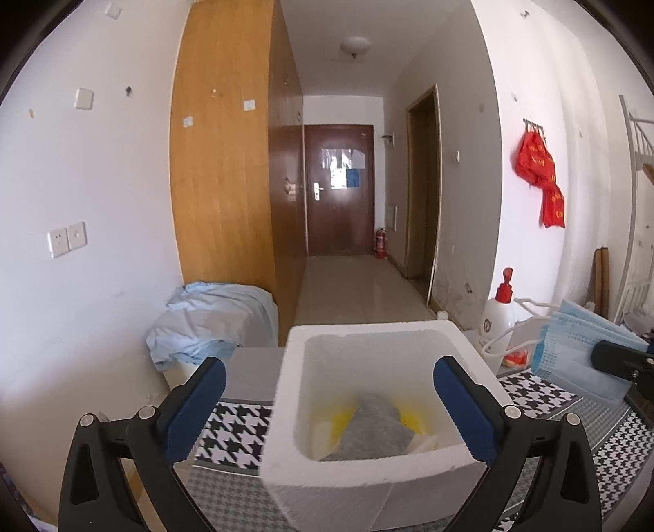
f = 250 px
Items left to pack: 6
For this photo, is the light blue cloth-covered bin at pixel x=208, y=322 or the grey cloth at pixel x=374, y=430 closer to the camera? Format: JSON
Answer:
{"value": "grey cloth"}
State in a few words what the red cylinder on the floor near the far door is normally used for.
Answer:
Putting out fires
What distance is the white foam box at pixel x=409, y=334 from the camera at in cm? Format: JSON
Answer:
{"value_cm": 24.5}
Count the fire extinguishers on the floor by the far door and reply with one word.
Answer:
One
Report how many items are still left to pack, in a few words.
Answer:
6 items
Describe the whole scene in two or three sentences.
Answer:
A two-fingered gripper is held over an open white foam container with grey cloth inside, standing on a table with a houndstooth-patterned cover. A pump bottle and a light blue face mask are to the right. Behind the table, a tall wooden cabinet and white walls lead down a tiled hallway to a dark reddish-brown door.
